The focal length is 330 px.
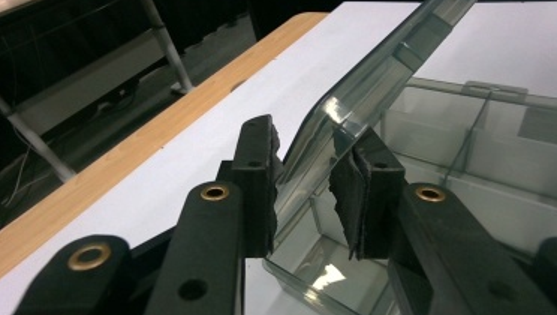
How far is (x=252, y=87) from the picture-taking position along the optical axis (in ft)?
1.336

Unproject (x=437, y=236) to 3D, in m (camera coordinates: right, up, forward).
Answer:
(0.030, -0.015, 0.062)

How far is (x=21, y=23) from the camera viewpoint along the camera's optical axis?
83.4 centimetres

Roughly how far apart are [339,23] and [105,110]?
1.848m

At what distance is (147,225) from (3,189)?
1.727 metres

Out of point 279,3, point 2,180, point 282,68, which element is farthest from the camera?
point 2,180

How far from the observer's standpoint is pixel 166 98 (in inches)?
74.72

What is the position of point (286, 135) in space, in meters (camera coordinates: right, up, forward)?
(0.008, 0.021, 0.323)

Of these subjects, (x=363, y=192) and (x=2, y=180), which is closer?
(x=363, y=192)

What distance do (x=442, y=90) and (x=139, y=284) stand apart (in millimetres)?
253

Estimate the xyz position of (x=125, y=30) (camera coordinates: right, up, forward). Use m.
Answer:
(-0.754, 0.622, 1.594)

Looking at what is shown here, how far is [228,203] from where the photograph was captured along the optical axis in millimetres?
72

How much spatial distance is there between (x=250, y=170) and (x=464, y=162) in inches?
7.78

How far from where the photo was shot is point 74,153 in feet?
5.481

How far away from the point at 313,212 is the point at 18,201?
5.660ft

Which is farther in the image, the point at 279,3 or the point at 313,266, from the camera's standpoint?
the point at 279,3

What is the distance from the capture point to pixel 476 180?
225mm

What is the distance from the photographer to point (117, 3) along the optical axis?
1528 millimetres

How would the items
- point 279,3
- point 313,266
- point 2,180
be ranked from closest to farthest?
1. point 313,266
2. point 279,3
3. point 2,180

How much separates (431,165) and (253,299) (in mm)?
161

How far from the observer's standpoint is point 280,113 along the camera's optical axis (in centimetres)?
35.2

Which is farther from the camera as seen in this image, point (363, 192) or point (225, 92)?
point (225, 92)

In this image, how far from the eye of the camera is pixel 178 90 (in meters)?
1.849
